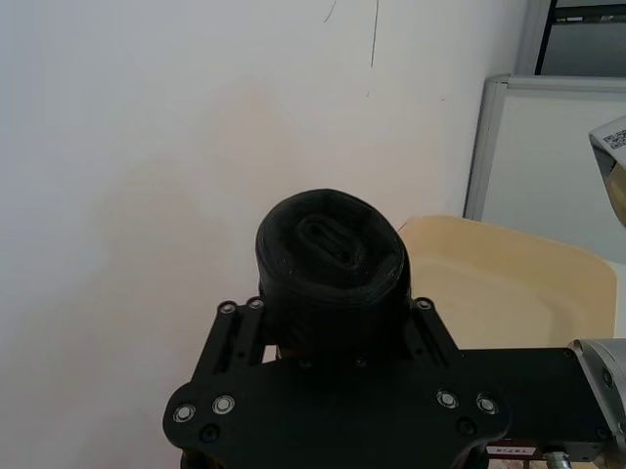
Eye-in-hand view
depth to the point at <50, 177>: 16 cm
the point at <222, 74> distance to camera: 22 cm
the point at <42, 289> camera range: 17 cm
farther of the point at <577, 111> and the point at <289, 226>: The point at <577, 111>
measured depth of the point at <482, 158>: 86 cm
the point at <529, 191> depth from viewpoint: 84 cm
direct distance the point at <289, 226>–the point at <222, 74>: 13 cm
